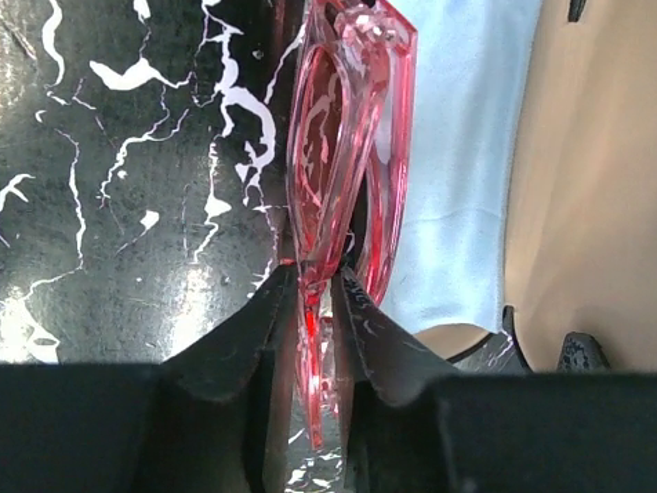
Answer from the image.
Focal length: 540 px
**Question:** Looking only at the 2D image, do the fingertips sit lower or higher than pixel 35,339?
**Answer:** Higher.

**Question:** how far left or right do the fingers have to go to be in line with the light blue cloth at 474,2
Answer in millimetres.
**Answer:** Right by 42 millimetres.

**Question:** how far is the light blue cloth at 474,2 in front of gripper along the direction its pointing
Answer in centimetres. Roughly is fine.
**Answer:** 5 centimetres.

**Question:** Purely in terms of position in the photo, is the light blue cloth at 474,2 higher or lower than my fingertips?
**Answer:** Higher.

